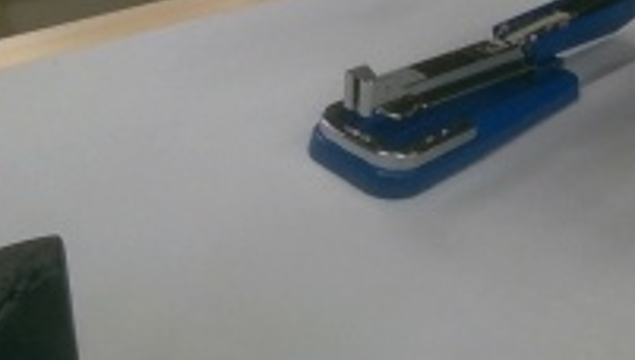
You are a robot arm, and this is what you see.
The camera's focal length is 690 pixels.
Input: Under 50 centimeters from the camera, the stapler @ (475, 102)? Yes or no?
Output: yes
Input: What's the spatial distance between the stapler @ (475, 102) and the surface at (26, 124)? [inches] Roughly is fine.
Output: Estimated: 8 inches.
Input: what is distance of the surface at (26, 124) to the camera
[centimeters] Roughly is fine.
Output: About 32 centimeters.
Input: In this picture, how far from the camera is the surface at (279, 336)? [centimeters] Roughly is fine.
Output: Roughly 21 centimeters.
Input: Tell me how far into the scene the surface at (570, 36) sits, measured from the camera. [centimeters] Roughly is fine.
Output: It's 33 centimeters away.
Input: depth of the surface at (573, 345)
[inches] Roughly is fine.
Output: It's 8 inches away.
